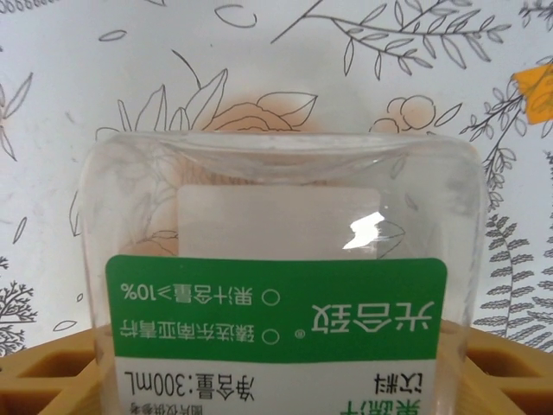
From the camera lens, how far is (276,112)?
0.092 meters

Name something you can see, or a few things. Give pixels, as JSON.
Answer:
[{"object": "clear green-label bottle", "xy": [276, 311]}]

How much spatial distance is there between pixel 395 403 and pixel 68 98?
0.341ft

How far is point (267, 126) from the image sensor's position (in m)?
0.093

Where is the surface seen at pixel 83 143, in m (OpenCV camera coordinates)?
(-0.054, -0.017, 0.094)

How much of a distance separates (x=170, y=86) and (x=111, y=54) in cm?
1.7

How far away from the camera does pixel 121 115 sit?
0.302ft

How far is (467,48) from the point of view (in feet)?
0.292

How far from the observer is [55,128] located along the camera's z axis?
0.093 metres

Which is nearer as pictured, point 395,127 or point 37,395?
point 37,395

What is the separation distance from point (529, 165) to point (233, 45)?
3.48 inches

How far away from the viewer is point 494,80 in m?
0.091

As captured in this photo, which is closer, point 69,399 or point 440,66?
point 69,399

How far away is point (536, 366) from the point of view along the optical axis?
2.49 inches

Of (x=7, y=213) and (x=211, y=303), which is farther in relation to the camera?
(x=7, y=213)

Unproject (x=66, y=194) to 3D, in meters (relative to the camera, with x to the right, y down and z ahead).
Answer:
(-0.060, -0.004, 0.097)

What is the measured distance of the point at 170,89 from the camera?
0.091 metres

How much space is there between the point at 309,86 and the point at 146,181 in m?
0.053
